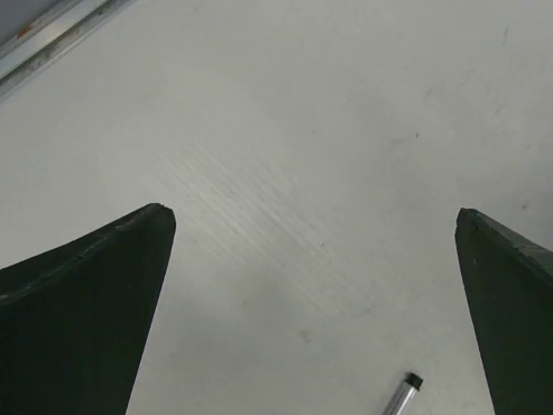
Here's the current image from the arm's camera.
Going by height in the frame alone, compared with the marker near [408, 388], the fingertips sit higher.
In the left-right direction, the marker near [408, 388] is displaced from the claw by 2.2in right.
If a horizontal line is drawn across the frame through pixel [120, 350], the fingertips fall above it.
